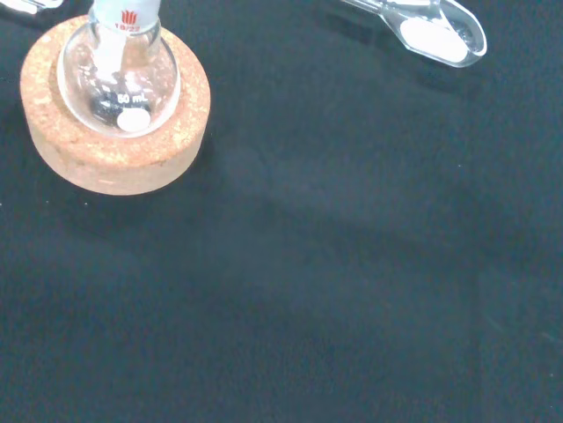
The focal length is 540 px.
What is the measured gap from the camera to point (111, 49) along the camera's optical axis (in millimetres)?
205

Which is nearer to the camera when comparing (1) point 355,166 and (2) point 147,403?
(2) point 147,403

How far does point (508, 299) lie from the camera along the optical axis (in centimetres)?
29.0

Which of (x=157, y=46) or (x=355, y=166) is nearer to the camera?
(x=157, y=46)

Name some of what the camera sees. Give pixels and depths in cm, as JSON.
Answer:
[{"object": "flask", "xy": [118, 77], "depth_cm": 21.4}]

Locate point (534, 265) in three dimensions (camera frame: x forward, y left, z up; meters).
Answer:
(0.304, -0.140, -0.030)

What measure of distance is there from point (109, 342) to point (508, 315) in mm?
201

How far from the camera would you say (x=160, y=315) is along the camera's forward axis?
231 mm

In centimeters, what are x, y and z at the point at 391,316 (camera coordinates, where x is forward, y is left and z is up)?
(26.5, -5.3, -5.1)

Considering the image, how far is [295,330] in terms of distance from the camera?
24.7 centimetres

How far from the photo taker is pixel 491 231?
0.304 meters

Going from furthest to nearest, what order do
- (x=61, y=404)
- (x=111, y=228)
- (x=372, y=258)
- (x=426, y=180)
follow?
(x=426, y=180) → (x=372, y=258) → (x=111, y=228) → (x=61, y=404)

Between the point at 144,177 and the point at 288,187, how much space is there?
0.245ft

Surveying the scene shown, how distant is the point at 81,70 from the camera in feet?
0.711

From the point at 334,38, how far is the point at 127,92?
15.0 centimetres

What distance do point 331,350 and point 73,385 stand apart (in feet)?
0.362

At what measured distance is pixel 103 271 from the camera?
0.758ft

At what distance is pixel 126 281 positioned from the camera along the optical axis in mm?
232
